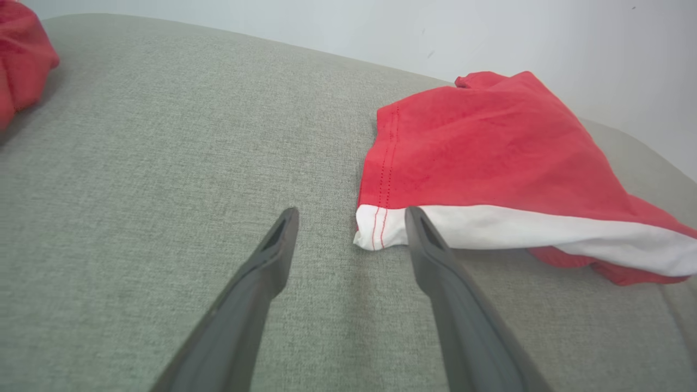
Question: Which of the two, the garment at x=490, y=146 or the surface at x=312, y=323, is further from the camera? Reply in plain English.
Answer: The garment at x=490, y=146 is further away.

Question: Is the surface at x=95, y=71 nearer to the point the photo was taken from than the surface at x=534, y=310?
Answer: No.

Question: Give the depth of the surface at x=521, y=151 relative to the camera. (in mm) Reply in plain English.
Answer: Somewhere near 174mm.

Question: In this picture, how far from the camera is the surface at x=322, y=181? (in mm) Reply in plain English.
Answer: 182mm, roughly.

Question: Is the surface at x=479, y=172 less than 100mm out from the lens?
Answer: No.

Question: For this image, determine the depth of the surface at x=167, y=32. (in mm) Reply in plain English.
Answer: Roughly 285mm.

